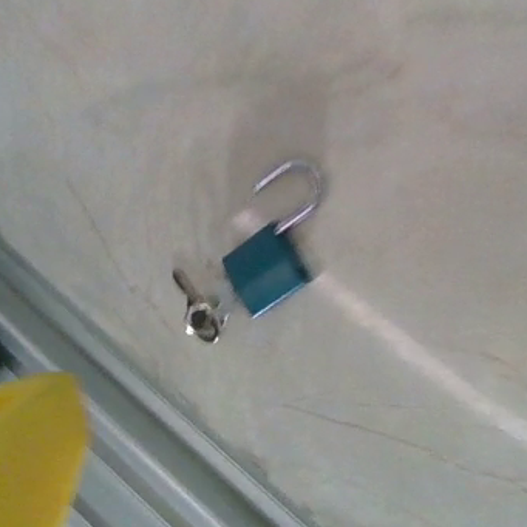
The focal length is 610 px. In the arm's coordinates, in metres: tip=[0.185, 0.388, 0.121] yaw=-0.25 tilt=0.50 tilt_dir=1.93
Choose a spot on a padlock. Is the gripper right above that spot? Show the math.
Padlock: at (268, 271)
Where the gripper would land: (445, 261)
Offset right in the image ≈ -0.060 m
Offset up in the image ≈ -0.005 m
Image right, in the arm's axes = (cos(yaw), sin(yaw)) = (cos(-0.25), sin(-0.25)) = (0.969, -0.247)
Image up, in the arm's axes = (-sin(yaw), cos(yaw)) = (0.247, 0.969)
Move = offset right × image right + offset up × image up = -0.060 × (0.969, -0.247) + (-0.005) × (0.247, 0.969) = (-0.059, 0.010) m
Target = tip + move = (0.185, 0.388) + (-0.059, 0.010) = (0.126, 0.398) m
Distance to move = √((-0.059)² + 0.010²) = 0.060 m
Lined up (within 0.02 m)? 0.060 ≥ 0.02, so no
